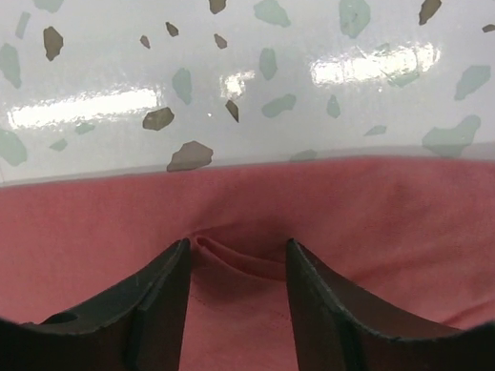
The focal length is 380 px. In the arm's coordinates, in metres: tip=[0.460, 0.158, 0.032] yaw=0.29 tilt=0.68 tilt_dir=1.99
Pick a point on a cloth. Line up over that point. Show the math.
Cloth: pixel (435, 235)
Where the gripper would land: (238, 244)
Offset right in the picture: about 0.079 m
Offset up in the picture: about 0.006 m
Picture right, in the arm's axes = (cos(yaw), sin(yaw)) = (cos(0.29), sin(0.29)) = (0.958, 0.286)
Picture up, in the arm's axes = (-sin(yaw), cos(yaw)) = (-0.286, 0.958)
Move = offset right * picture right + offset up * picture up = 0.079 * (0.958, 0.286) + 0.006 * (-0.286, 0.958) = (0.074, 0.028) m
Target = tip + move = (0.460, 0.158) + (0.074, 0.028) = (0.534, 0.186) m
Length of the move = sqrt(0.074^2 + 0.028^2) = 0.079 m
Lined up already (within 0.02 m)? 0.079 >= 0.02, so no
